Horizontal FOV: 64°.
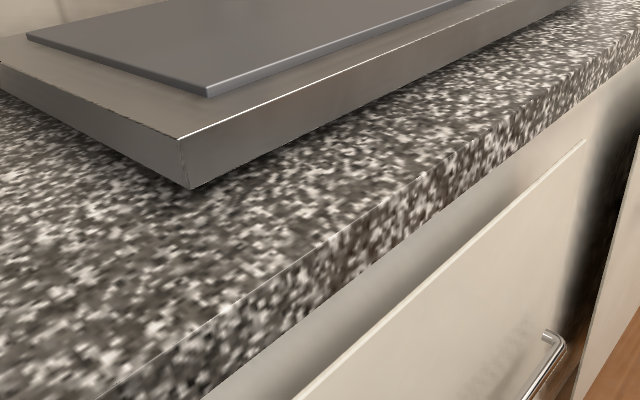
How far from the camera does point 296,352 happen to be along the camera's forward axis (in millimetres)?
371

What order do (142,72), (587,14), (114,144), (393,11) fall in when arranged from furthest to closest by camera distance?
1. (587,14)
2. (393,11)
3. (142,72)
4. (114,144)

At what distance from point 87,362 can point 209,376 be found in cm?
5.4

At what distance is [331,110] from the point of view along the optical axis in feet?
1.234

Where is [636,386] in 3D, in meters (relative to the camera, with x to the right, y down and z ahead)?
(0.744, 0.438, 1.203)

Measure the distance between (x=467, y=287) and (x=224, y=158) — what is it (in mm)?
221

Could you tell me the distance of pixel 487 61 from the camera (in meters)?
0.504

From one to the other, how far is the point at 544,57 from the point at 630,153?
584mm

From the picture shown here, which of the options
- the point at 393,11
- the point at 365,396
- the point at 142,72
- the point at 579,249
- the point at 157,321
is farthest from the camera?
the point at 579,249

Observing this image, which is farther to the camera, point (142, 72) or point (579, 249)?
point (579, 249)

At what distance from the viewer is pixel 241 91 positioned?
1.148 feet

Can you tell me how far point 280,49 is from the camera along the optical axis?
404 mm

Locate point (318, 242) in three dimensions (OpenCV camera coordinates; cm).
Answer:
(-0.1, 2.2, 27.0)

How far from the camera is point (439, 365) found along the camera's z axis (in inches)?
16.47

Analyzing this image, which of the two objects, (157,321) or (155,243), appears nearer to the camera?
(157,321)

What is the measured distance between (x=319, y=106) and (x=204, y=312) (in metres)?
0.186

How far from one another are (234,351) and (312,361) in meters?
0.158

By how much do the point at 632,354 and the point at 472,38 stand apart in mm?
1151

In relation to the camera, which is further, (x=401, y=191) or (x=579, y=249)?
(x=579, y=249)

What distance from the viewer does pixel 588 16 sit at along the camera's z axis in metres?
0.618

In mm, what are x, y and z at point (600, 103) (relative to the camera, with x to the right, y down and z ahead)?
(394, -136, 719)

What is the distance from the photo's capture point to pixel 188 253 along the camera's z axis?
27.1cm

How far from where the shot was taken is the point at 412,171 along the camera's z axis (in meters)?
0.327
